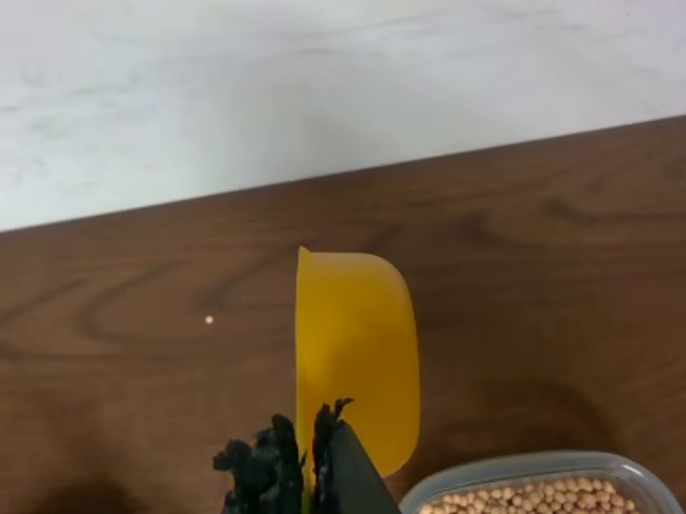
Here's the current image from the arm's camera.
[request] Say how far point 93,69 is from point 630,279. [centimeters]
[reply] About 43.7 centimeters apart.
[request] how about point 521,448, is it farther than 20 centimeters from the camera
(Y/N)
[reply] Y
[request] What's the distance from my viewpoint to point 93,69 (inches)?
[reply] 14.9 inches, roughly.
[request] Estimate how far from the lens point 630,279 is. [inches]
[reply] 18.8 inches from the camera.
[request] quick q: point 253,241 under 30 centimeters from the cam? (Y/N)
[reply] N
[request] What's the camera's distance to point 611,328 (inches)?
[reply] About 17.9 inches.
